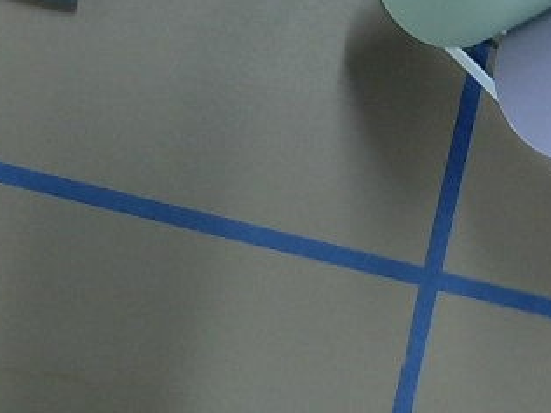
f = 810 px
- Estimate the distance from the camera to the spot at [285, 257]. Round it.
- about 16 inches
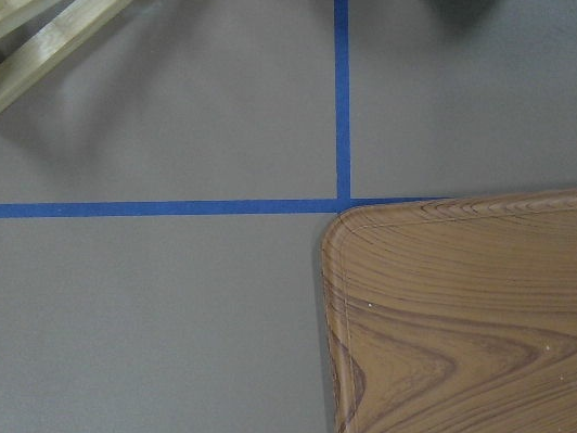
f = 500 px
- Estimate the distance from the camera to the spot at [127, 21]. Round it.
- about 14 inches
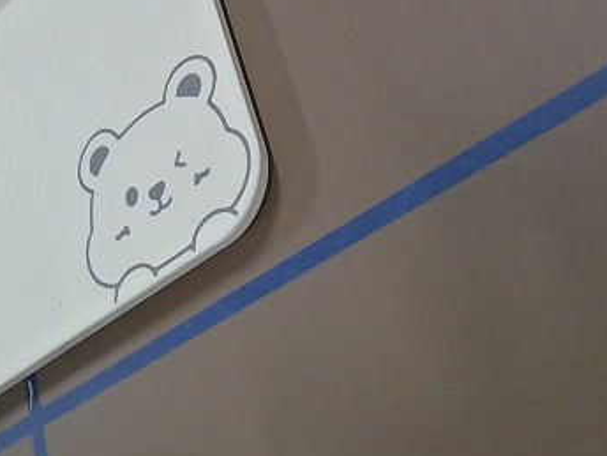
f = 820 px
- Estimate the distance from the camera to the spot at [209, 303]. Round it.
- about 15 inches
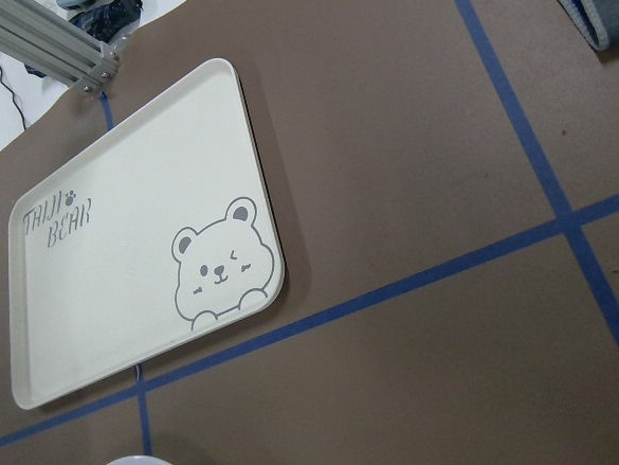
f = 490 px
- Estimate the distance from the camera to the spot at [526, 103]. Round it.
- about 13 inches
